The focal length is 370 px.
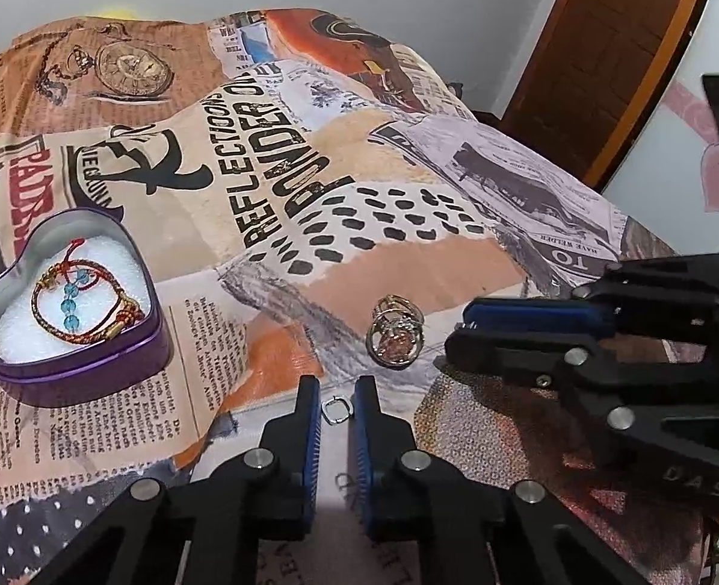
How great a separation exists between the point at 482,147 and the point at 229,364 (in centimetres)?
32.6

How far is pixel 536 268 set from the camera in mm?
191

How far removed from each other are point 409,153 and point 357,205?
0.08 meters

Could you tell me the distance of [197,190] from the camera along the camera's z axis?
0.22 metres

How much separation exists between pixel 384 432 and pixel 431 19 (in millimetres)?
1854

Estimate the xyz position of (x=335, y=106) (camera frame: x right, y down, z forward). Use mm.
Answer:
(-20, -163, 296)

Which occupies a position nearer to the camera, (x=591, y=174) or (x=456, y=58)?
(x=591, y=174)

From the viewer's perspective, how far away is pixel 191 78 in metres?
0.46

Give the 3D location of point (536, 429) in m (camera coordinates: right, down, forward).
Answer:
(0.065, 0.050, 0.118)

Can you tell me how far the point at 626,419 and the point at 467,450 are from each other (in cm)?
5.5

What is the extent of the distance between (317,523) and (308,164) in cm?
21.2

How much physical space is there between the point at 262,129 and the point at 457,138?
190 mm

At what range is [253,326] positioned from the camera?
0.14 m

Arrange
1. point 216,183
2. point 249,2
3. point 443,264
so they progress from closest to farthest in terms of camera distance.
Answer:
point 443,264 < point 216,183 < point 249,2

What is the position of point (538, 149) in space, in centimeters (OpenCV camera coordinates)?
(101.8, -80.6, 180.9)

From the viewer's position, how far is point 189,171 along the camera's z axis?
8.69 inches

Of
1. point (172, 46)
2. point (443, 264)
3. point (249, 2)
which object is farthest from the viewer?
point (249, 2)

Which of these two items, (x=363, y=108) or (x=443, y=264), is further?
(x=363, y=108)

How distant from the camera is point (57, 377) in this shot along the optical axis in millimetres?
107

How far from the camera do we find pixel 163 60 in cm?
44.0

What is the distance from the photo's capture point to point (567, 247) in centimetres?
23.6

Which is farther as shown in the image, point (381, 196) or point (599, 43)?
point (599, 43)

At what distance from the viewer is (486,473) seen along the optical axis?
0.10 m
